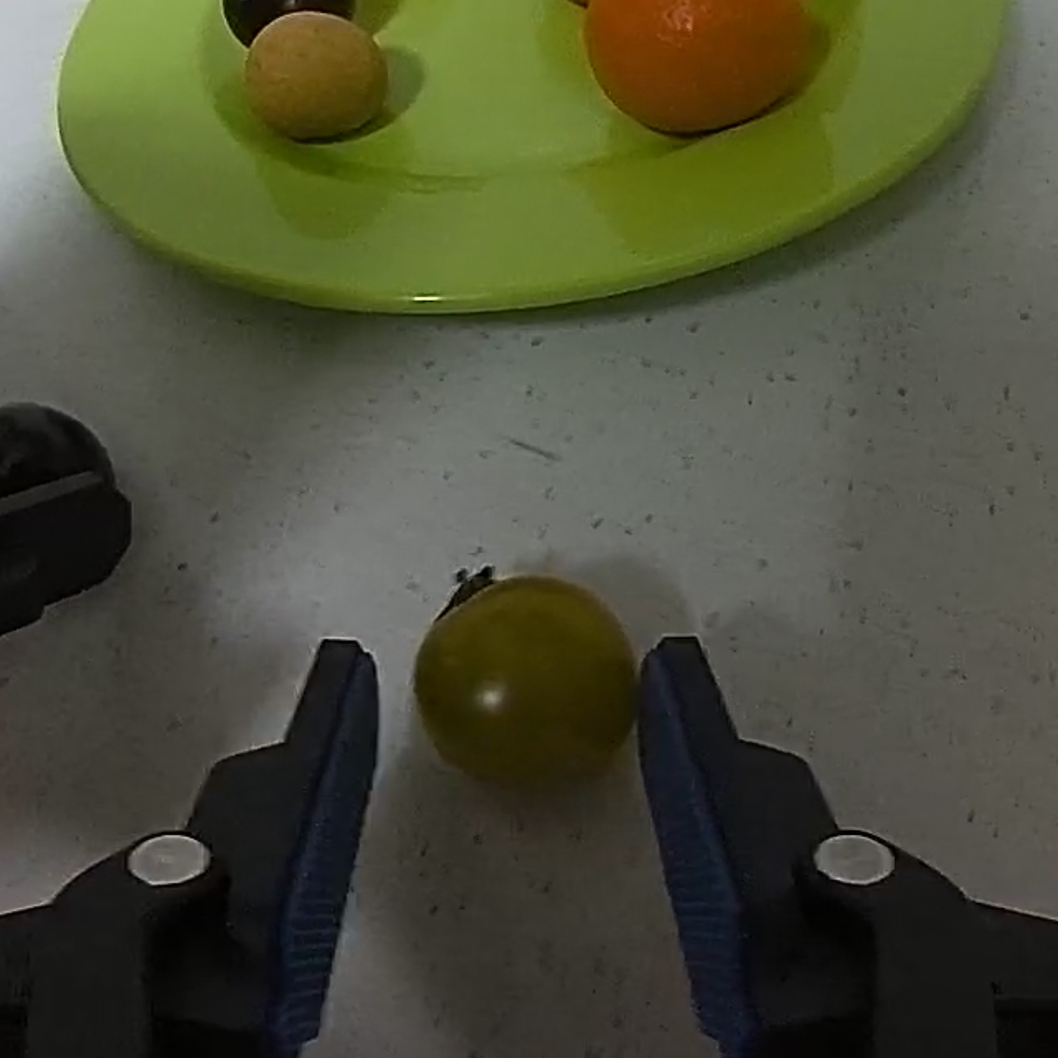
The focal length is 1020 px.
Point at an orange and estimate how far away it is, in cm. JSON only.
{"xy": [699, 37], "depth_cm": 16.4}
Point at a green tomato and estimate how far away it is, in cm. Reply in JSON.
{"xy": [524, 677], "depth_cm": 11.5}
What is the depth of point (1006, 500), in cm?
14.1
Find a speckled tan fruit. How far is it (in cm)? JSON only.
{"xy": [312, 75], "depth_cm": 18.8}
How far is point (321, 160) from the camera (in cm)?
19.7
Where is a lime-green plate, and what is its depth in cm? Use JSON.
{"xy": [495, 185], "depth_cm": 18.3}
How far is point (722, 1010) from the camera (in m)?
0.070
